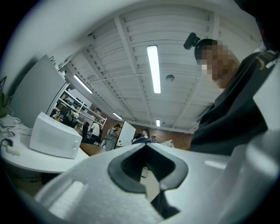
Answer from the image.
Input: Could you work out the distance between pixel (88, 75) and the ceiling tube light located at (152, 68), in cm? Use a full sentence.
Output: The ceiling tube light located at (152, 68) lies at a distance from pixel (88, 75) of about 270 centimetres.
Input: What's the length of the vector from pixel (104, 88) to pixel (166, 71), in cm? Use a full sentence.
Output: Measured in 3D, the distance from pixel (104, 88) to pixel (166, 71) is 268 centimetres.
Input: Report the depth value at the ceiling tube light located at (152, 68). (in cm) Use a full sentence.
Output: From the viewpoint of this photo, the ceiling tube light located at (152, 68) is 114 centimetres away.
